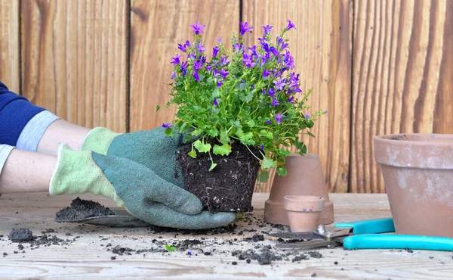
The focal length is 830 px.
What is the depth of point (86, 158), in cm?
102.9
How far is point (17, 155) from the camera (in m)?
1.057
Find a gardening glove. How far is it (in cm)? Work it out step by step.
Position in the image: (130, 190)
Endpoints: (58, 163), (230, 222)
Apparent span = sqrt((230 - 58)**2 + (222 - 163)**2) = 182 px
Real span ~ 22.6 cm
Depth = focal length * real span / apparent span = 830 * 22.6 / 182 = 103.1 cm
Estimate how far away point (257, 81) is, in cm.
104.5
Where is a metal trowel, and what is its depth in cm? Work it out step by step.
Position in the image: (112, 220)
Endpoints: (55, 219), (150, 225)
Apparent span = sqrt((150 - 55)**2 + (225 - 219)**2) = 95 px
Real span ~ 12.5 cm
Depth = focal length * real span / apparent span = 830 * 12.5 / 95 = 109.2 cm
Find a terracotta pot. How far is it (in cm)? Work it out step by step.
Position in the image: (298, 185)
Endpoints: (268, 222), (320, 160)
Apparent span = sqrt((320 - 268)**2 + (222 - 160)**2) = 81 px
Real span ~ 11.0 cm
Depth = focal length * real span / apparent span = 830 * 11.0 / 81 = 112.7 cm
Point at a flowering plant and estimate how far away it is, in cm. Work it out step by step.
Position in the image: (241, 98)
Endpoints: (171, 57), (313, 136)
Apparent span = sqrt((313 - 171)**2 + (136 - 57)**2) = 162 px
Real span ~ 20.4 cm
Depth = focal length * real span / apparent span = 830 * 20.4 / 162 = 104.5 cm
